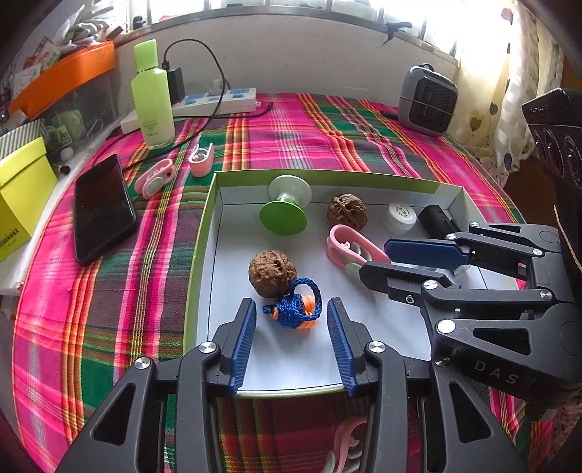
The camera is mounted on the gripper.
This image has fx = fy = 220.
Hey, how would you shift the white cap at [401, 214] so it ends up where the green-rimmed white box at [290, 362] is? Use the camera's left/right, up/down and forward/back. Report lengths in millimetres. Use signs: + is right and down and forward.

[-90, 92, -50]

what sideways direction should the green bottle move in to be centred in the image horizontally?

right

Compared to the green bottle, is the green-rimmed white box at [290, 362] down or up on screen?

down

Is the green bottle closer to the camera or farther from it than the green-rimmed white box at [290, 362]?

farther

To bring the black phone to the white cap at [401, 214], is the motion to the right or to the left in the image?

right

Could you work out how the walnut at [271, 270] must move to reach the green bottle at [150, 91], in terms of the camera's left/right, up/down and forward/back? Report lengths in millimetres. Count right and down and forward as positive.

[-160, -202, 59]

